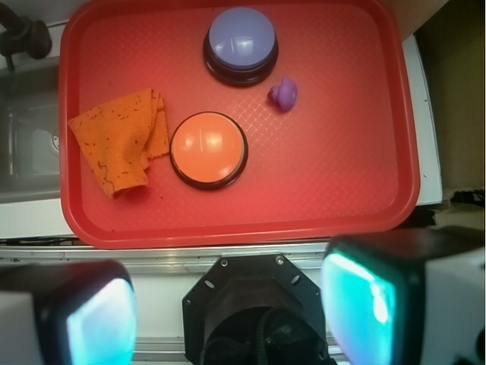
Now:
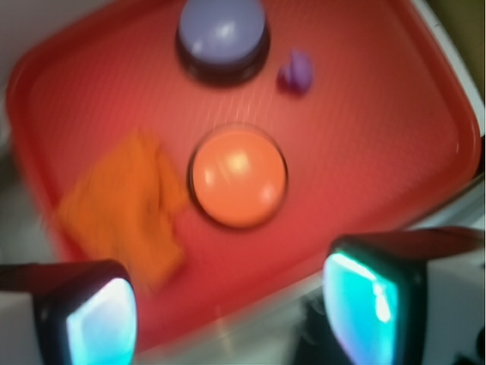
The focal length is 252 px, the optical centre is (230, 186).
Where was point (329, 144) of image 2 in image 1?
[288, 157]
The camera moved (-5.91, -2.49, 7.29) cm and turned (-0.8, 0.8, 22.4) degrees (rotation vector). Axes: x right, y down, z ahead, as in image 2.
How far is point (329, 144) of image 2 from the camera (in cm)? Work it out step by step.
Match in image 1: (288, 157)
Lens distortion: small
With the camera's turn undone = (288, 157) rotated by (0.8, -0.8, -22.4) degrees = (268, 134)
Disparity in x = 268 − 329 = -61 px
Pixels from centre = 268 − 230 = 38 px
Depth = (focal length × move right − pixels from centre × move ahead) ÷ disparity = (252 × (-5.91) − 38 × 7.29) ÷ (-61) = (-1489.32 − 277.02) ÷ (-61) = -1766.34 ÷ (-61) = 29.0 cm
